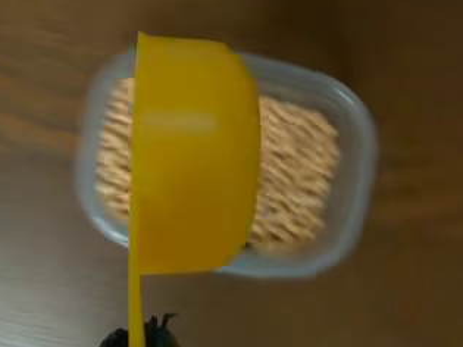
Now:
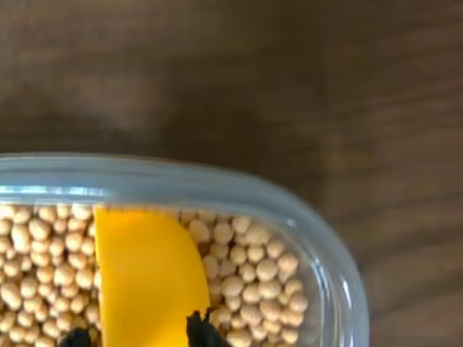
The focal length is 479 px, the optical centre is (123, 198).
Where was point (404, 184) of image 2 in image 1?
[387, 128]
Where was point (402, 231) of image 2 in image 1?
[382, 155]
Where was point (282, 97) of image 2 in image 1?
[328, 67]
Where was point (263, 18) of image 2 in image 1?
[324, 22]
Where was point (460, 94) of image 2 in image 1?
[422, 84]
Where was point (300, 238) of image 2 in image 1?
[347, 110]
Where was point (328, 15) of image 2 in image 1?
[359, 27]
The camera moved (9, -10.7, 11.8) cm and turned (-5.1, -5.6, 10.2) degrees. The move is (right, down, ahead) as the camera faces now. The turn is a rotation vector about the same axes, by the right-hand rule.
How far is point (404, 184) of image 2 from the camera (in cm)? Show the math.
Same point in image 1: (387, 128)
Lens distortion: small
Without the rotation = (387, 128) rotated by (5.1, 5.6, -10.2) degrees = (436, 24)
Parallax in y = 24 - 184 = -160 px
Pixels from centre = 24 - 198 = -174 px
Depth = (focal length * move down - pixels from centre * move ahead) / parallax = (479 * (-10.7) - (-174) * 11.8) / (-160) = (-5125.3 - (-2053.2)) / (-160) = -3072.1 / (-160) = 19.2 cm
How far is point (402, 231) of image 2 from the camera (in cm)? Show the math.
Same point in image 1: (382, 155)
Lens distortion: small
Without the rotation = (382, 155) rotated by (5.1, 5.6, -10.2) degrees = (434, 54)
Parallax in y = 54 - 231 = -177 px
Pixels from centre = 54 - 198 = -144 px
Depth = (focal length * move down - pixels from centre * move ahead) / parallax = (479 * (-10.7) - (-144) * 11.8) / (-177) = (-5125.3 - (-1699.2)) / (-177) = -3426.1 / (-177) = 19.4 cm
